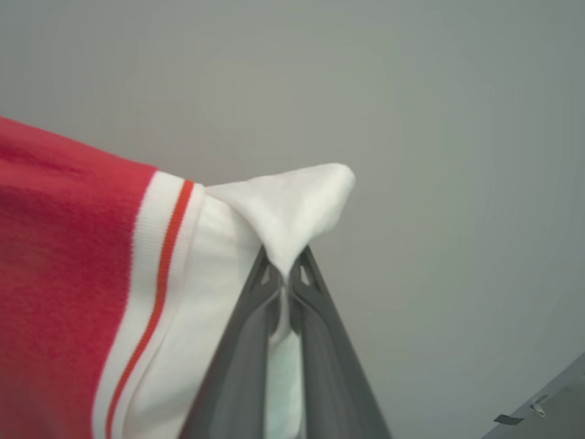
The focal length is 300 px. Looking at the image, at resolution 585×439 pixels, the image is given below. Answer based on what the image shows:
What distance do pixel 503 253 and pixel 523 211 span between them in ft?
0.17

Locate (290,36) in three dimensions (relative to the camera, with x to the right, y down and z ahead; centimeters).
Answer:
(-0.1, -16.4, 26.5)

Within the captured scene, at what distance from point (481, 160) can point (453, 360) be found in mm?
264

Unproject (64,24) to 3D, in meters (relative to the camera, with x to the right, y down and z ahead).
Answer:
(-0.216, -0.185, 0.261)

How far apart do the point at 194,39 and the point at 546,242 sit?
1.336 feet

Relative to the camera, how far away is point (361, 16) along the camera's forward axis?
0.26 metres

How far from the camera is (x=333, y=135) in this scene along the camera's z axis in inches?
11.72

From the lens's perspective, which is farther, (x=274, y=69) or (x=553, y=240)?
(x=553, y=240)

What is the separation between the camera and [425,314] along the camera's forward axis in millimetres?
375

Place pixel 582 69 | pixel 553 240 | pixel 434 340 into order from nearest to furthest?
pixel 582 69 → pixel 553 240 → pixel 434 340

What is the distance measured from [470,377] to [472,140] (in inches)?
12.55

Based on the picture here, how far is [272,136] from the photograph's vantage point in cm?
30.1

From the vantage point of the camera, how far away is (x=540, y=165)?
29.4 centimetres

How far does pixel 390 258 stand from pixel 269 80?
231 millimetres

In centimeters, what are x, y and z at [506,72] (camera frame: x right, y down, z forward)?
(18.7, -12.9, 26.6)

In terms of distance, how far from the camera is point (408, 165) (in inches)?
12.01

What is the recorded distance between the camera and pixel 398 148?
299mm

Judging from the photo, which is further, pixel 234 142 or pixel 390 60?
pixel 234 142

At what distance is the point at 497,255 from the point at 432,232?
0.07m

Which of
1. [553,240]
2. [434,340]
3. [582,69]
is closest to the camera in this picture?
[582,69]

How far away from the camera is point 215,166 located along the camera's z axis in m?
0.32

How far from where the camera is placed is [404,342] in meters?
0.40

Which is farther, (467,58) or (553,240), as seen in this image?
(553,240)
